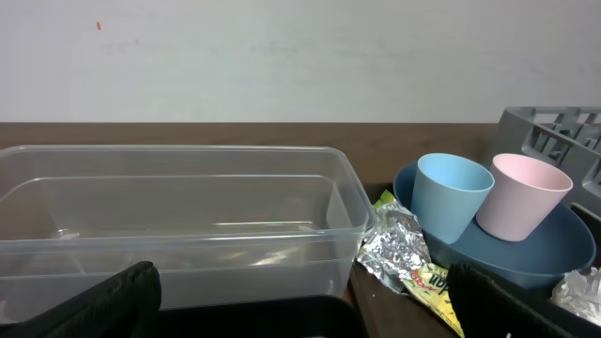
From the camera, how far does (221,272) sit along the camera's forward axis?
22.3 cm

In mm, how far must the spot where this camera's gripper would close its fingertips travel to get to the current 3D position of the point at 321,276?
160

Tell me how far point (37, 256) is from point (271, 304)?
157 mm

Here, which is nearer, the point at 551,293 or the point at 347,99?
the point at 551,293

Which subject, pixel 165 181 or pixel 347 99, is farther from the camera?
pixel 347 99

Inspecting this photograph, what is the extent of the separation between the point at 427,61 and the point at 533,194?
0.386 meters

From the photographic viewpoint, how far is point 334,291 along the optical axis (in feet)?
0.871

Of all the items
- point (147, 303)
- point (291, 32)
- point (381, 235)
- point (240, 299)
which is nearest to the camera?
point (147, 303)

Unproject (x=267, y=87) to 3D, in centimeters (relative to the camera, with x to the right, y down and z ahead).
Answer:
(-6.7, -15.4, 57.6)

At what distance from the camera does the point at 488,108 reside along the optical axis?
2.252 feet

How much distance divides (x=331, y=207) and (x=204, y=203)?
0.456 feet

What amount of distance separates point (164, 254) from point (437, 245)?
237 mm

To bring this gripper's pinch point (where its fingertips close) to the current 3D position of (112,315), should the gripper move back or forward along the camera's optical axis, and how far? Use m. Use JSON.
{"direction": "back", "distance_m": 0.020}

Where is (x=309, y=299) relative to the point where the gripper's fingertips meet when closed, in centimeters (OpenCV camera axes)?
(0.6, 6.3, 13.3)

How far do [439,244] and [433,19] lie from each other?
462 millimetres

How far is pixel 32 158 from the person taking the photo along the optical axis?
0.277 m

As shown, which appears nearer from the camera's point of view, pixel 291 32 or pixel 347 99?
pixel 291 32

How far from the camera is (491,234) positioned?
0.355 meters

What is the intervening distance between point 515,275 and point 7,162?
1.476 ft

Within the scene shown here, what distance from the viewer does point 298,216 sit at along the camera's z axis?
1.173ft

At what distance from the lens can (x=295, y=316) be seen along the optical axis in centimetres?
23.4

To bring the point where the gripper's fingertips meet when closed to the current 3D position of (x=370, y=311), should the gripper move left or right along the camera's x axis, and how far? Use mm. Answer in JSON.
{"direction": "right", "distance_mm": 60}

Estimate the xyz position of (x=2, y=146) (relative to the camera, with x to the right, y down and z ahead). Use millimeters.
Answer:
(-462, -35, 465)

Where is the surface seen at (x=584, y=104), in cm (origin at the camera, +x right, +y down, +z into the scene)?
(68.2, -15.7, 73.1)

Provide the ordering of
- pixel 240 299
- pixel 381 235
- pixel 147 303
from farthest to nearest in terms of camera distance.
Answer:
pixel 381 235 > pixel 240 299 > pixel 147 303

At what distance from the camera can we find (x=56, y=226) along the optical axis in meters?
0.314

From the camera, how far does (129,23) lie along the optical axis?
48.2cm
